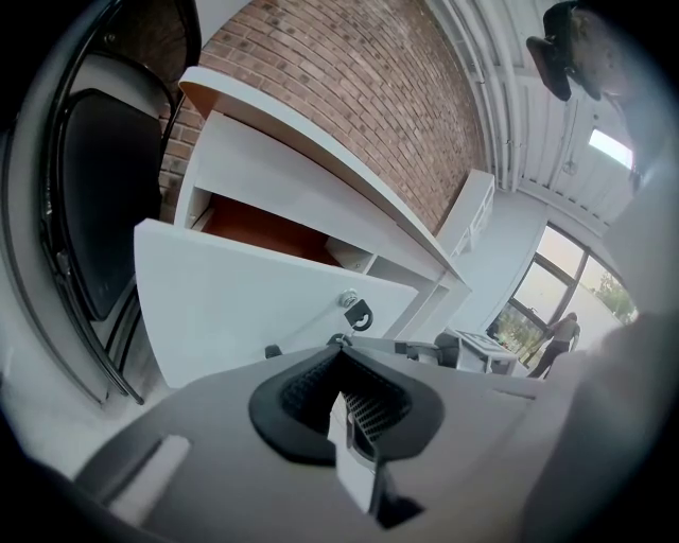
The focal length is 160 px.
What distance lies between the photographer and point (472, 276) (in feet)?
7.464

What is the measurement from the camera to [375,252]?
0.321m

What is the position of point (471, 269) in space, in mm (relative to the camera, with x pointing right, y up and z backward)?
(2201, 24, -2292)

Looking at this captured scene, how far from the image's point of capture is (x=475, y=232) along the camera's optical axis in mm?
1646

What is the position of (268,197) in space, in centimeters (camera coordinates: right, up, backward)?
(-8.4, 8.6, -16.8)

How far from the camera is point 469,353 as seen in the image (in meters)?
0.103

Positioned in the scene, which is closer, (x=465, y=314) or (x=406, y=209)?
(x=406, y=209)

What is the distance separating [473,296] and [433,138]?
2475 mm

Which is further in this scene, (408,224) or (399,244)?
(399,244)

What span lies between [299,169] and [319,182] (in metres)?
0.031

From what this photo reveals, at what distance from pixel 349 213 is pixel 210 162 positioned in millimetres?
188

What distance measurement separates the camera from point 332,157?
0.131 metres

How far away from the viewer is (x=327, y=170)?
183 mm

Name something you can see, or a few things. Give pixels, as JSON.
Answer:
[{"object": "black chair", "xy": [96, 211]}, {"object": "brick wall", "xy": [361, 85]}]

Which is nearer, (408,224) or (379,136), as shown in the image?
(408,224)

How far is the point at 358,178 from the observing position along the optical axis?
0.528ft

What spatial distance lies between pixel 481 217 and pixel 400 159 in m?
1.388

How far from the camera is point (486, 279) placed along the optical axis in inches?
84.50
